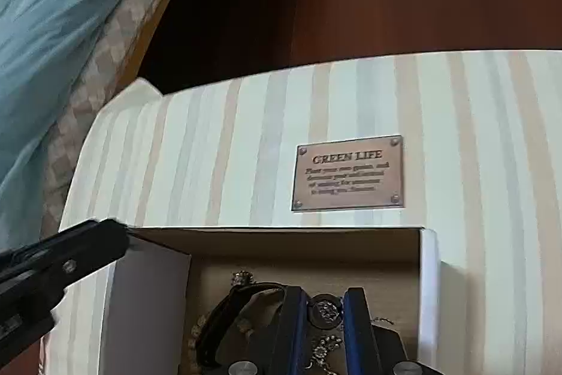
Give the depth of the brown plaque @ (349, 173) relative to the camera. 23.9 centimetres or so.
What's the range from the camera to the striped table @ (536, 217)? Roughly 18.9 centimetres.
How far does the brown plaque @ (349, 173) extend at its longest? It's about 7.4 centimetres long.
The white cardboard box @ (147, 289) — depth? The camera is 21.5 centimetres from the white cardboard box @ (147, 289).
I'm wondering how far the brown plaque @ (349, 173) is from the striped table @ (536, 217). Around 12.1 centimetres, point to point.
